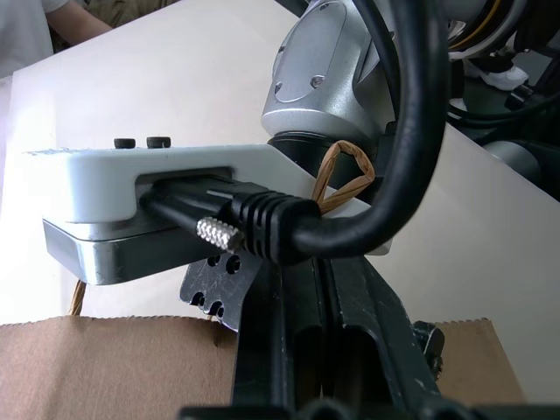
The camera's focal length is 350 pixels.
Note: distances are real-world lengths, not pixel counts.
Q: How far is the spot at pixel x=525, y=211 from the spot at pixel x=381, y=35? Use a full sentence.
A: Taking depth into account, the spot at pixel x=525, y=211 and the spot at pixel x=381, y=35 are 162 mm apart.
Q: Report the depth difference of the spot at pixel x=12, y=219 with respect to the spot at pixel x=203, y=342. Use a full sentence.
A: Along the viewing axis, the spot at pixel x=12, y=219 lies beyond the spot at pixel x=203, y=342 by 200 mm.
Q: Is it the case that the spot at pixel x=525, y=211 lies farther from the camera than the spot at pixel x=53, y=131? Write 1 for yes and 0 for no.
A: 0
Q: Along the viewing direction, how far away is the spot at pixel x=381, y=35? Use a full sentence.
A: Measured from the camera, the spot at pixel x=381, y=35 is 112 mm away.
